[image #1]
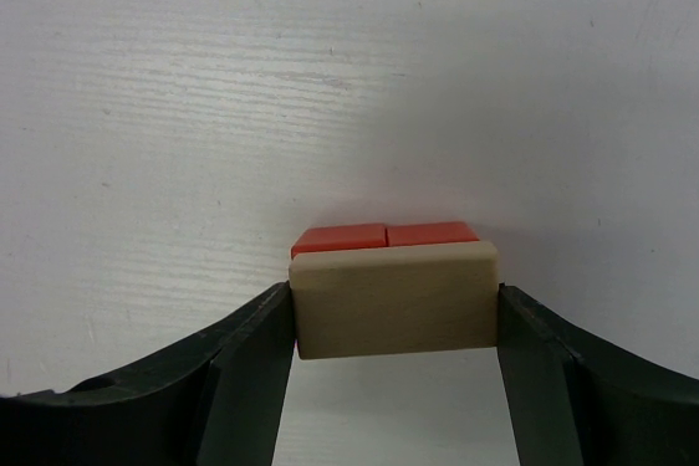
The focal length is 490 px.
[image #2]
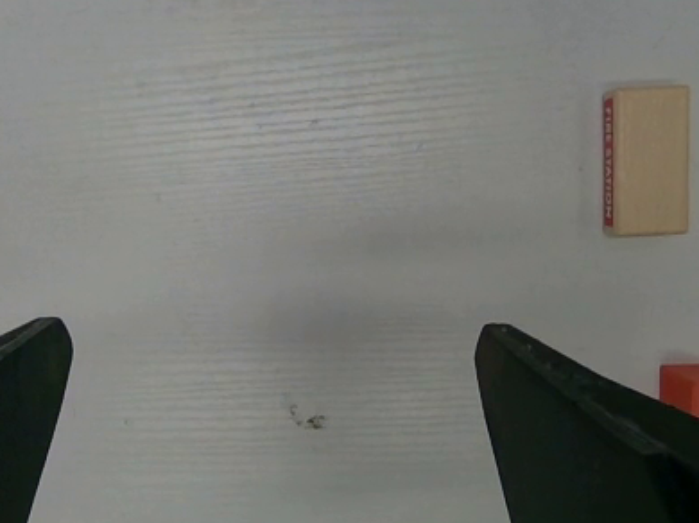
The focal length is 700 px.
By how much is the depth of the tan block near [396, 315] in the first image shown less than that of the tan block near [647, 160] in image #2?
5.3 inches
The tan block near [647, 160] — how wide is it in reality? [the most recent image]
around 1.3 inches
